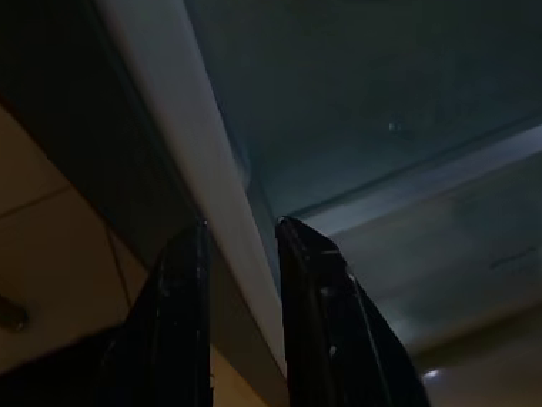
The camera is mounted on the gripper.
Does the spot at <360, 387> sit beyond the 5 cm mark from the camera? Yes
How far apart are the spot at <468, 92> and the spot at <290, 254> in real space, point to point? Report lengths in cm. I get 26.3 cm.
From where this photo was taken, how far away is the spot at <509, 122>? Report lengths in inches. Estimated at 12.5 in.
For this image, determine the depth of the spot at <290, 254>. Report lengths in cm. Maybe 9.5 cm.
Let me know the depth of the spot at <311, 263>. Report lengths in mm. Around 89 mm.
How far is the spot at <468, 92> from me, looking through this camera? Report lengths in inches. Depth: 12.8 in.
